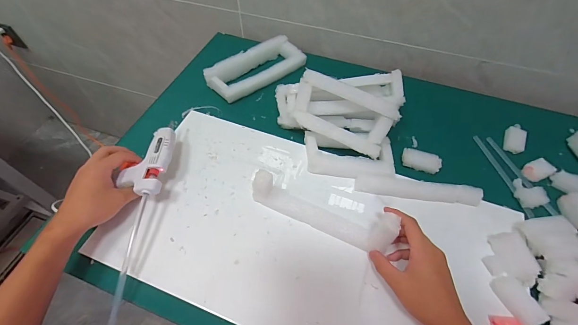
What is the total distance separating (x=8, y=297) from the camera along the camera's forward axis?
0.308 meters

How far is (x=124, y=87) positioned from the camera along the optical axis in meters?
1.012

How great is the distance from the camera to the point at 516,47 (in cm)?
54.6

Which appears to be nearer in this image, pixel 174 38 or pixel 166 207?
pixel 166 207

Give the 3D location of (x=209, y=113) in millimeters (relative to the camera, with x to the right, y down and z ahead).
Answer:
(-154, -95, 567)

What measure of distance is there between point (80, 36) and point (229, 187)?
0.831 metres

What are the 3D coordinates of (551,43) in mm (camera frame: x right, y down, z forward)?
(476, -215, 526)

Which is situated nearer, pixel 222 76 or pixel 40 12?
pixel 222 76

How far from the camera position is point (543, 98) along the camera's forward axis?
618mm

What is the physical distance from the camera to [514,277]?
0.388 metres

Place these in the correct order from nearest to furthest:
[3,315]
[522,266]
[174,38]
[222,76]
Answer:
[3,315]
[522,266]
[222,76]
[174,38]

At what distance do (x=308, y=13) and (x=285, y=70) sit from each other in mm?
162

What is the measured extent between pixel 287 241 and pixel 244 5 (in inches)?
21.94

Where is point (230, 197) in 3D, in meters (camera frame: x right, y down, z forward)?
(-0.093, 0.056, 0.461)

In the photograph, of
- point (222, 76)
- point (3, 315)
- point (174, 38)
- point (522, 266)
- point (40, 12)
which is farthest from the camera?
point (40, 12)

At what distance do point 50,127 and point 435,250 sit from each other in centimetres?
170.1

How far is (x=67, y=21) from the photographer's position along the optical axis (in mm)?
897

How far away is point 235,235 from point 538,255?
1.359ft

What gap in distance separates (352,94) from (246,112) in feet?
0.720

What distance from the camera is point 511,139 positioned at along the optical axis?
1.737 ft

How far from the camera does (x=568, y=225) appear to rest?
1.276 ft

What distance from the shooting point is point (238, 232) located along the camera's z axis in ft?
1.427

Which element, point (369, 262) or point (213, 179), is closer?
point (369, 262)
